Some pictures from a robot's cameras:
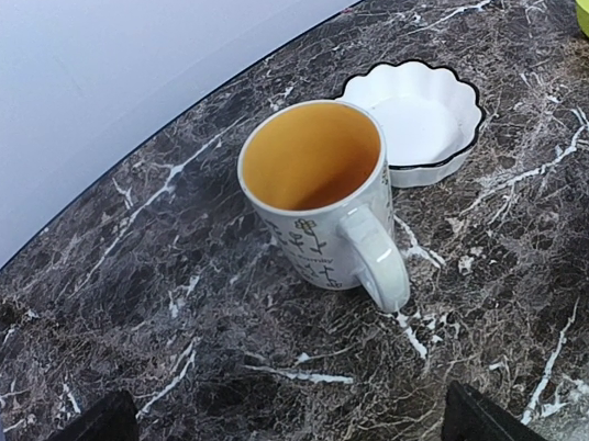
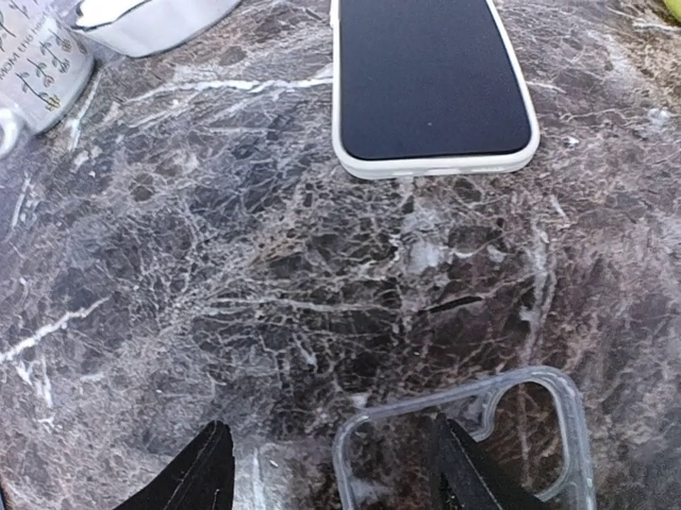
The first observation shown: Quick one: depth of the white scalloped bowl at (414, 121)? 34 cm
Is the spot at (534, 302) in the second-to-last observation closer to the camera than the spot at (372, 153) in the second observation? no
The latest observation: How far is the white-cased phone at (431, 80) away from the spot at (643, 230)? 10 cm
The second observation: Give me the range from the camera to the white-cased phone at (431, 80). 12 cm
